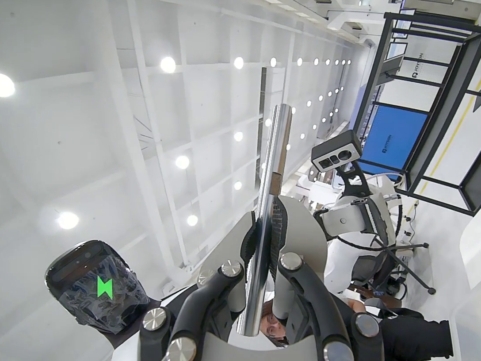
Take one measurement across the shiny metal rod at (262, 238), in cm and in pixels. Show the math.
Real span ≈ 13.5 cm
Edges: (247, 335), (283, 104)
Span in the image = √((283 − 247)² + (335 − 104)²) = 234 px
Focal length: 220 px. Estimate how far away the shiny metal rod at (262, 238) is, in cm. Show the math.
Distance from the camera = focal length × real span / span in the image = 220 × 13.5 / 234 = 12.7 cm
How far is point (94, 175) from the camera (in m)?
2.85
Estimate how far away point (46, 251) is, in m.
2.65
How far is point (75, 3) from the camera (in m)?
2.10
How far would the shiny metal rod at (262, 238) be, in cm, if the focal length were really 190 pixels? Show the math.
Distance from the camera = focal length × real span / span in the image = 190 × 13.5 / 234 = 11.0 cm
